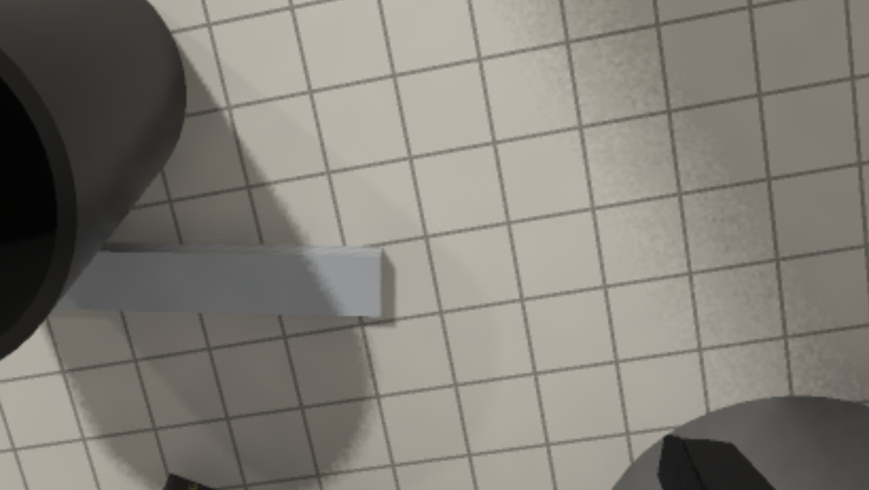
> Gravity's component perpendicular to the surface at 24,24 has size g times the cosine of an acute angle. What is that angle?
about 88°
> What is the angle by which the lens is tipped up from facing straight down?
about 19°
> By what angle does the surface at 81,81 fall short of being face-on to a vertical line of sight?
about 88°
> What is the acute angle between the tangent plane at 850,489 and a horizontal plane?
about 87°
